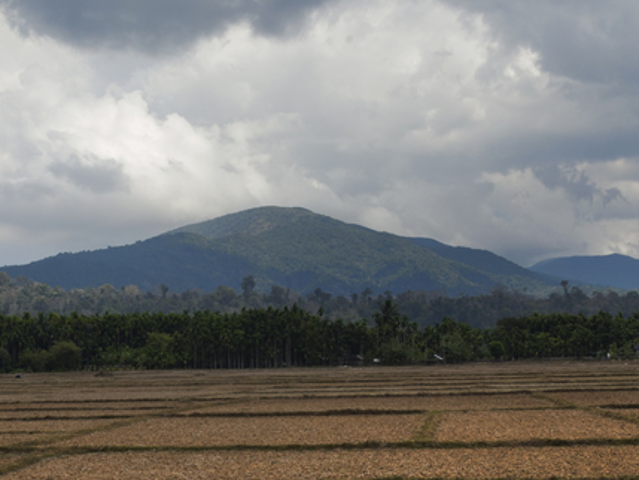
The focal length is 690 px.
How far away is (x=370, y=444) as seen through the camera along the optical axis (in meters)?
26.8

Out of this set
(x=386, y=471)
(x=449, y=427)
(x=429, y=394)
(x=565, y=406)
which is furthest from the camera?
(x=429, y=394)

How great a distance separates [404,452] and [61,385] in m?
60.0

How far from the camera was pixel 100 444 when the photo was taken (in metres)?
28.0

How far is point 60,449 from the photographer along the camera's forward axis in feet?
88.7

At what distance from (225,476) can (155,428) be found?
13205 mm

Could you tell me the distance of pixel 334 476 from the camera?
837 inches

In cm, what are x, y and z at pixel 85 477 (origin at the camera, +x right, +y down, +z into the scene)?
(-737, 750, 2134)

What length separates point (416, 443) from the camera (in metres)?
27.0

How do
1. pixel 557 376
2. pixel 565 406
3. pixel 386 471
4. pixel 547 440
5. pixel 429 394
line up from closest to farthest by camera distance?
pixel 386 471 → pixel 547 440 → pixel 565 406 → pixel 429 394 → pixel 557 376

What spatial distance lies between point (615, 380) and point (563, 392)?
14.5 metres

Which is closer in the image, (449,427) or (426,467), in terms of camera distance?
(426,467)

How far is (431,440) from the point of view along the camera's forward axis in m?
27.5

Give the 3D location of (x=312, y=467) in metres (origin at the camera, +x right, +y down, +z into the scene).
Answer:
(-0.26, 7.48, 22.74)

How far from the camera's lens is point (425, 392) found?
52.2m

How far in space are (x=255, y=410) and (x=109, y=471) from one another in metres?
19.9

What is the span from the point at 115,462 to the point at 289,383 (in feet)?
150

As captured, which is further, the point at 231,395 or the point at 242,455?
the point at 231,395

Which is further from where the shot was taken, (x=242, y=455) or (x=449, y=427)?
(x=449, y=427)

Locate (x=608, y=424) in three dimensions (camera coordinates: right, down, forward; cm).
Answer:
(1261, 807, 3110)

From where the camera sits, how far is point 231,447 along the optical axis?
88.5 feet

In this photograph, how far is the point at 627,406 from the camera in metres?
38.6

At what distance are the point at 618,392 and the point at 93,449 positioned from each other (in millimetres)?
35874
